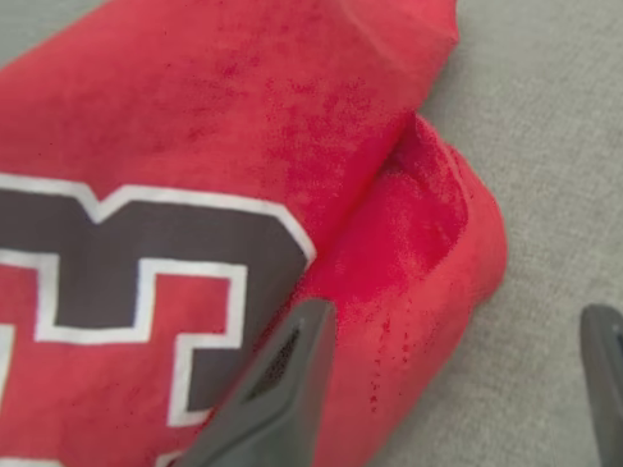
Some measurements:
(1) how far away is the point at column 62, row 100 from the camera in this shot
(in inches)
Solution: 4.9 inches.
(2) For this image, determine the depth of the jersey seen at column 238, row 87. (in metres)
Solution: 0.134 metres.
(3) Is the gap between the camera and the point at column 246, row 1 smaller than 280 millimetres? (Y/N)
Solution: Y.
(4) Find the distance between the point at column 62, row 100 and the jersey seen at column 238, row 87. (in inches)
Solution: 1.2 inches.
